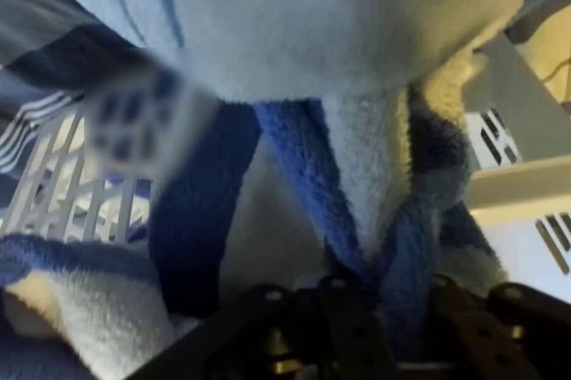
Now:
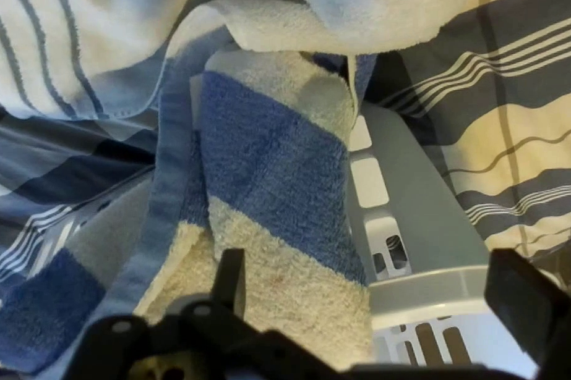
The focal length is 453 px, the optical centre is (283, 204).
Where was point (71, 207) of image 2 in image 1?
[71, 97]
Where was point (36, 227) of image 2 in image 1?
[28, 120]
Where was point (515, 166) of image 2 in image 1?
out of view
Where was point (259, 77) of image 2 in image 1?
out of view
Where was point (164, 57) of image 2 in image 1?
out of view
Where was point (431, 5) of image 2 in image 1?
out of view
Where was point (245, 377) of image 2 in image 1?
on the gripper
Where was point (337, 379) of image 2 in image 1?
on the gripper
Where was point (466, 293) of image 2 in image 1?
out of view
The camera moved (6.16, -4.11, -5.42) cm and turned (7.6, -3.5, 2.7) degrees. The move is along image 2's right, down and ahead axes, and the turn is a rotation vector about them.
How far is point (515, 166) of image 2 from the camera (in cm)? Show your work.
In image 1: out of view, so can't triangulate
Depth ≈ 54.7 cm
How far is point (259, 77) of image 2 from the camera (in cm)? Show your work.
In image 1: out of view, so can't triangulate
Depth ≈ 28.6 cm
